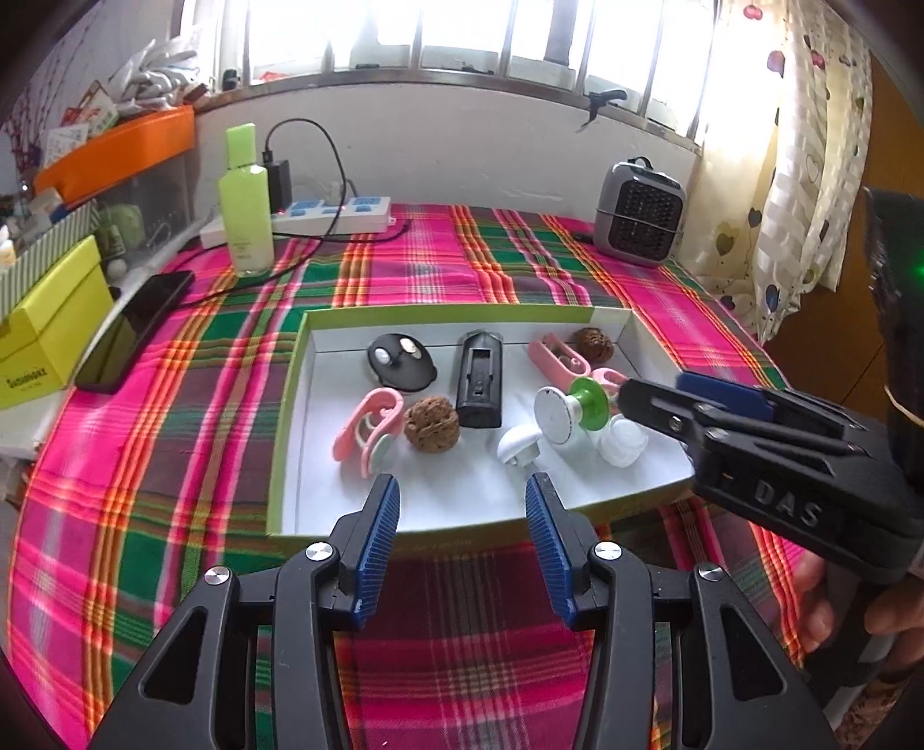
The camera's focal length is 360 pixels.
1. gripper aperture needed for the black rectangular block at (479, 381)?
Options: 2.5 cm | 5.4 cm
2.5 cm
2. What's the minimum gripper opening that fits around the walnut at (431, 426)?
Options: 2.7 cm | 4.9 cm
2.7 cm
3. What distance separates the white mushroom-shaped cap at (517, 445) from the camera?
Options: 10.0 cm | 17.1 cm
17.1 cm
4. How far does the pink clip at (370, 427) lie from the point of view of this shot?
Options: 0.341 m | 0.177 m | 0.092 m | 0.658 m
0.177 m
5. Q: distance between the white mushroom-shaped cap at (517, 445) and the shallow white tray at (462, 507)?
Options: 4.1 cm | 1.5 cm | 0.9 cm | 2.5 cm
4.1 cm
